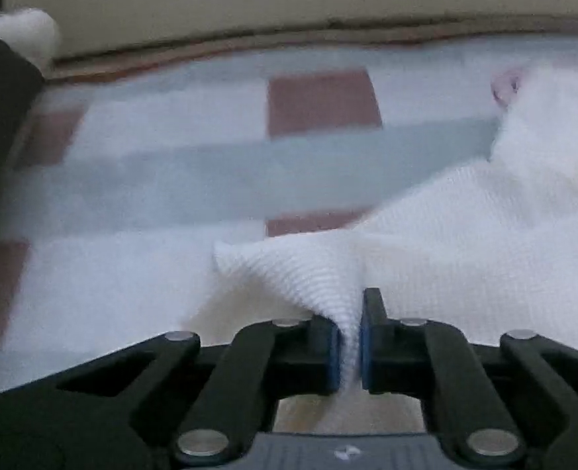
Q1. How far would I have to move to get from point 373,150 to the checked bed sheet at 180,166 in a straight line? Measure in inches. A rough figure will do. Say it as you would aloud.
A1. Four inches.

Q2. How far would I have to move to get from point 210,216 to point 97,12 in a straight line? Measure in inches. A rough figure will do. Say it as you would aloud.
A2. Ten inches.

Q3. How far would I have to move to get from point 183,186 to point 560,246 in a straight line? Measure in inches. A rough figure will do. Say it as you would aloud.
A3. Eight inches.

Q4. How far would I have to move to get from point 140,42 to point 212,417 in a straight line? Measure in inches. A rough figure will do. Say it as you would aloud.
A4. Fifteen inches.

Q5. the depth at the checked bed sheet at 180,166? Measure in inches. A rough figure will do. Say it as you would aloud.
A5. Eleven inches.

